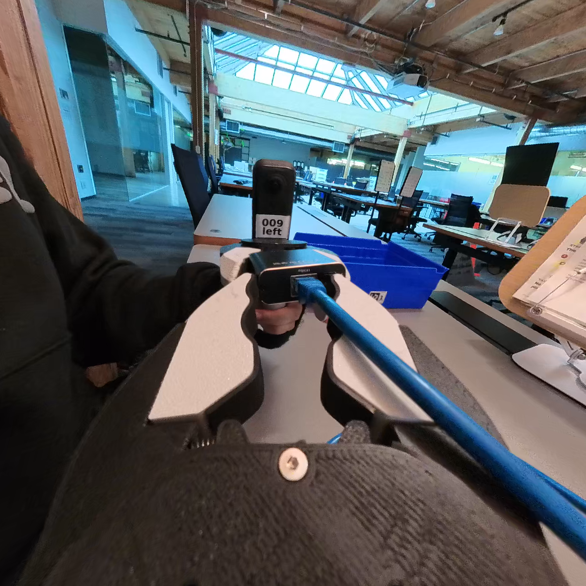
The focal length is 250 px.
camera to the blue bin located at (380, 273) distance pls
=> Close to 47.4 cm.
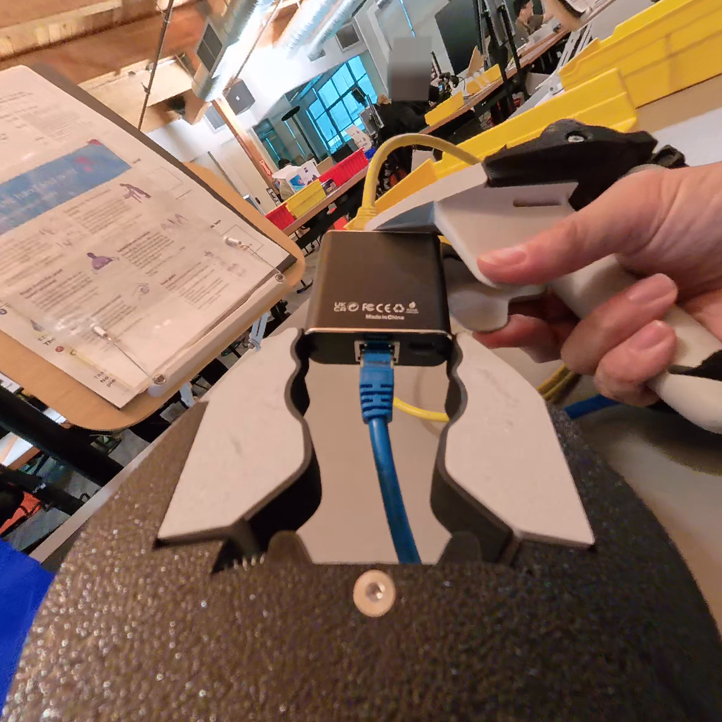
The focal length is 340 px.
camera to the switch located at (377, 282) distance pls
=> Close to 12.7 cm.
